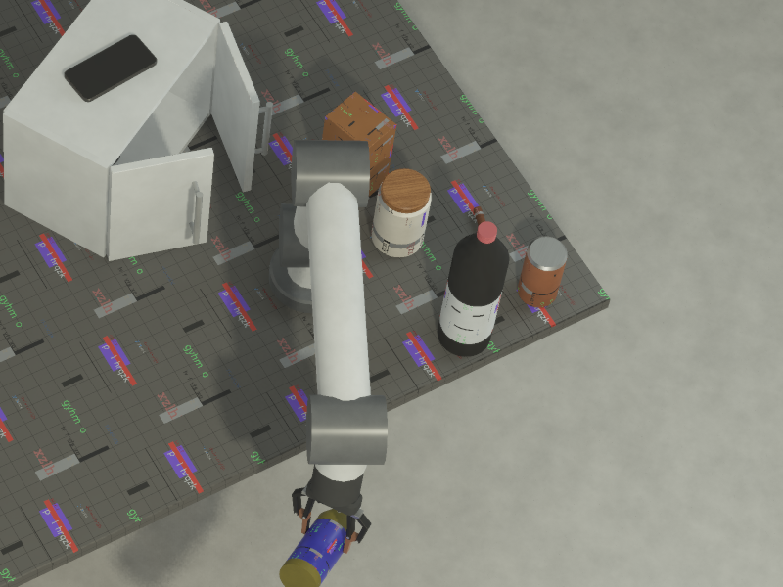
The distance of the surface at column 319, row 285 from the can seen at column 542, row 271 is about 52 centimetres.
In camera coordinates, the bottle seen at column 316, row 551 has a depth of 463 centimetres.
The jar seen at column 401, row 212 sits 496 centimetres from the camera.
The distance from the surface at column 251, row 58 to the bottle seen at column 316, row 551 is 101 centimetres.
Looking through the camera, the can seen at column 542, row 271 is about 495 centimetres away.
